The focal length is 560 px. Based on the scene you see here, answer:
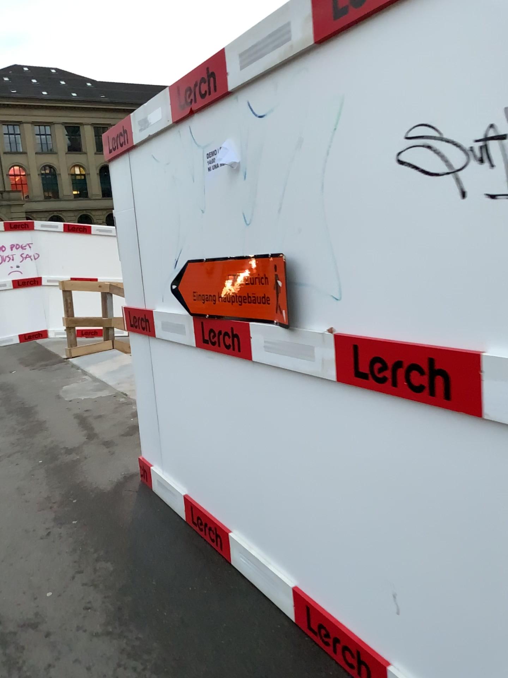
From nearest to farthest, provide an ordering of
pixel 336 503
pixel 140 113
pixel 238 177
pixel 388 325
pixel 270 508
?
pixel 388 325, pixel 336 503, pixel 238 177, pixel 270 508, pixel 140 113

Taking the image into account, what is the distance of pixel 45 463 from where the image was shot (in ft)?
12.9

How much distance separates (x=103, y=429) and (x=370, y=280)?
3503 millimetres

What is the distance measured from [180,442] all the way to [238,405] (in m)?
0.80

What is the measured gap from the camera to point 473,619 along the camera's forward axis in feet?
4.50

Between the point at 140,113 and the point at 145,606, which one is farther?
the point at 140,113

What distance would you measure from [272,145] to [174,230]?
100 cm

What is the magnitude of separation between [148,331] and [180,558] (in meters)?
1.18

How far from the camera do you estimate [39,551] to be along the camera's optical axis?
2.78 meters

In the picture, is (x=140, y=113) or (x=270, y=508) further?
(x=140, y=113)

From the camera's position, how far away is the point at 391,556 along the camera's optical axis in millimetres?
1606

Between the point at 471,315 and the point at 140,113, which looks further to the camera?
the point at 140,113

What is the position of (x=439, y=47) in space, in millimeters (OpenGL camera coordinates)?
(405, 617, -1221)

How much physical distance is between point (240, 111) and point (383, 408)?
1131 millimetres

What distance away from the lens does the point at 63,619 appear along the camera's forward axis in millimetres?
2219

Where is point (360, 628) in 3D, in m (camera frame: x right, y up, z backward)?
(0.34, -0.94, -1.79)

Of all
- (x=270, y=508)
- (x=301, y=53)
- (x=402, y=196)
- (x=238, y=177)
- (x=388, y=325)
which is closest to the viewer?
(x=402, y=196)

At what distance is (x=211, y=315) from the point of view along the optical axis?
2.33 m

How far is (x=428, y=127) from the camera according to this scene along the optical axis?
127cm

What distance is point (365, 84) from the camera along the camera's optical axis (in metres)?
1.42

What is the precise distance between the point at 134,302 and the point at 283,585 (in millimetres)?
1667

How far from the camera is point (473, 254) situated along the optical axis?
4.03 ft

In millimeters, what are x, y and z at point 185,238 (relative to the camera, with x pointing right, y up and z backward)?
(-309, 425, -2562)
